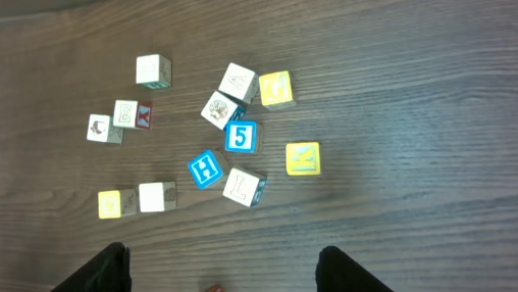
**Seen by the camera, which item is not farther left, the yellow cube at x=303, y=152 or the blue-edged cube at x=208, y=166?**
the yellow cube

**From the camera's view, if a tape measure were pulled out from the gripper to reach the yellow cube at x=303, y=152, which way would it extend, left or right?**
right

